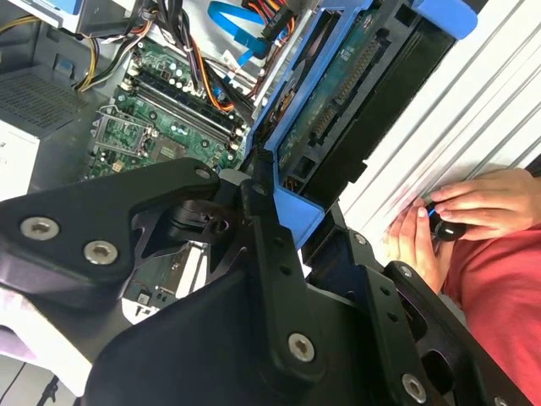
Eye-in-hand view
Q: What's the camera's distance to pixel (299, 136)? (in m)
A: 0.127
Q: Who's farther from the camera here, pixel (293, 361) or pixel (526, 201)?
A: pixel (526, 201)
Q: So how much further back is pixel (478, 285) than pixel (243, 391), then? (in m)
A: 0.627
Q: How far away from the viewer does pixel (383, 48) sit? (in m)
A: 0.103
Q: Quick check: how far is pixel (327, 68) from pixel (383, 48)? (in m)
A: 0.030
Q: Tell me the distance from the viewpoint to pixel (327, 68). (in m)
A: 0.130
